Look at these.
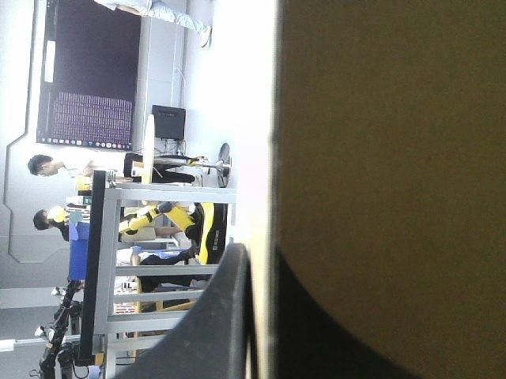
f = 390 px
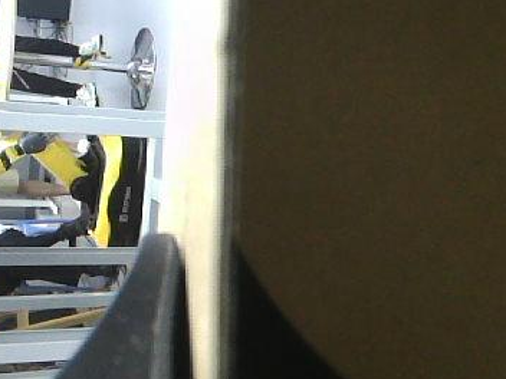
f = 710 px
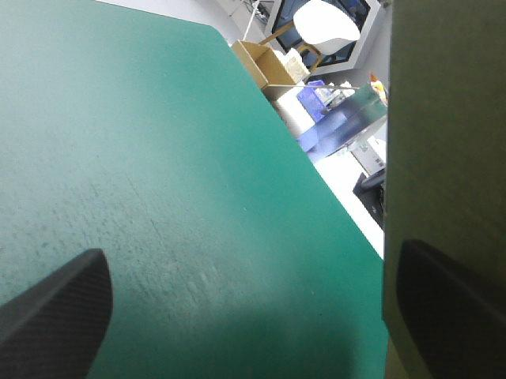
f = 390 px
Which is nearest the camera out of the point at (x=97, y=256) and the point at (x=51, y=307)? point at (x=51, y=307)
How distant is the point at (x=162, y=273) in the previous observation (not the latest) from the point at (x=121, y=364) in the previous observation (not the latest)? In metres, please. 0.02
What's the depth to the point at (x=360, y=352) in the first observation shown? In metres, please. 0.06
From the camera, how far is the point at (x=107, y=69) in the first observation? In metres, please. 5.47
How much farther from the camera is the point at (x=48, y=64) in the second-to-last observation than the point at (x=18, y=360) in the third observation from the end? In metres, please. 1.02
